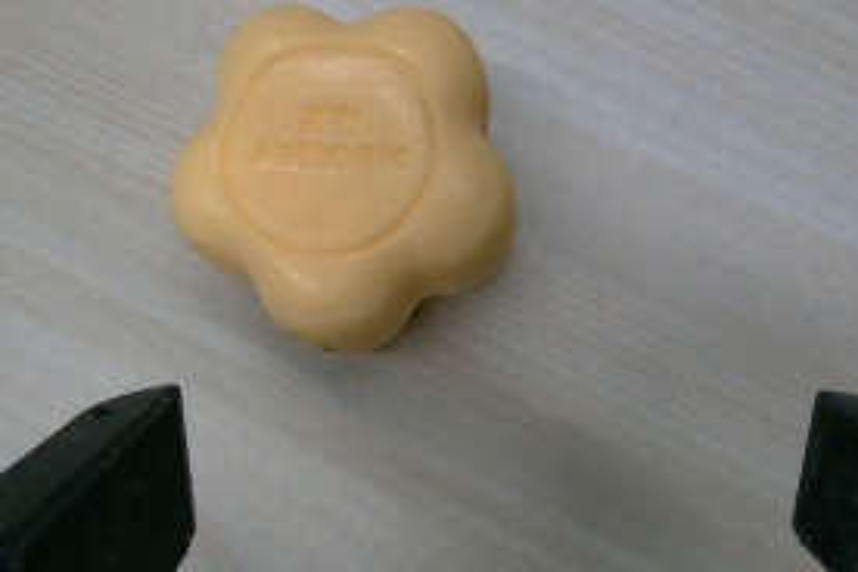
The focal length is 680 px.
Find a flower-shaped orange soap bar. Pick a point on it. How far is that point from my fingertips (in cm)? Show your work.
Where the fingertips would meet: pixel (487, 412), depth ~ 11.2 cm
Flower-shaped orange soap bar: pixel (340, 188), depth ~ 11.7 cm
Ahead = object depth - fingertip depth = 11.7 - 11.2 = 0.5 cm
Right of the fingertips ~ -2.5 cm
Down from the fingertips ~ -3.9 cm
Distance = sqrt(ahead**2 + right**2 + down**2) = sqrt(0.5**2 + (-2.5)**2 + (-3.9)**2) = 4.7 cm
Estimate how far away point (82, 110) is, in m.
0.164
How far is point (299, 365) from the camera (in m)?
0.153
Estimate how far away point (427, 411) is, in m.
0.149
